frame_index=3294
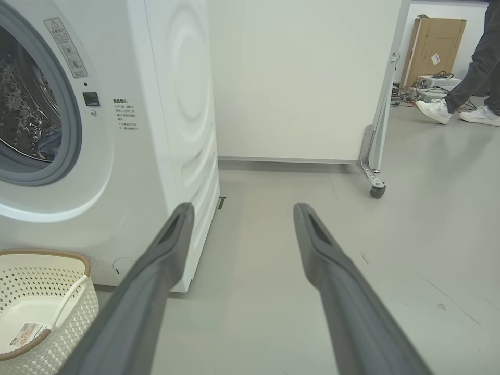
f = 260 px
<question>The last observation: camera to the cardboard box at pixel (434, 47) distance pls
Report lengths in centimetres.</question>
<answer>284.2 cm</answer>
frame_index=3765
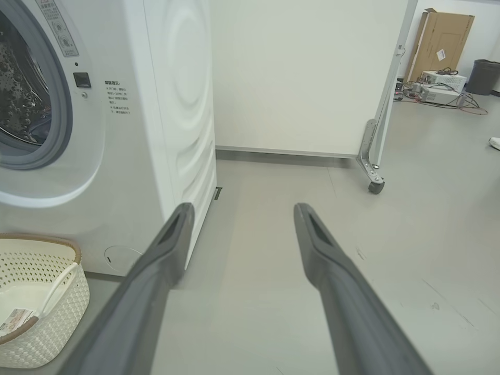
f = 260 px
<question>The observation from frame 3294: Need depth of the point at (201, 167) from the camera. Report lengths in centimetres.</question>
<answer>68.5 cm</answer>
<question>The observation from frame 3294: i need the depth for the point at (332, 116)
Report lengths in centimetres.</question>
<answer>104.4 cm</answer>
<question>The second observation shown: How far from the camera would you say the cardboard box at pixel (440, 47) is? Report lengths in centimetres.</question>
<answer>282.5 cm</answer>
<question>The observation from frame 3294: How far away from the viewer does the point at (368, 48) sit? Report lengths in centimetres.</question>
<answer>93.3 cm</answer>
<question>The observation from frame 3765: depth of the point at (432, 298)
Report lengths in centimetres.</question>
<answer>61.5 cm</answer>
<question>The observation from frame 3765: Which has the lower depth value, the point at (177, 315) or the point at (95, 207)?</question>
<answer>The point at (95, 207)</answer>
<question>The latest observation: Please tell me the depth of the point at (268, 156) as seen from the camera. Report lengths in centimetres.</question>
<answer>128.0 cm</answer>
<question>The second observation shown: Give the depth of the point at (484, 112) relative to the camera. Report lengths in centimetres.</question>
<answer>215.3 cm</answer>
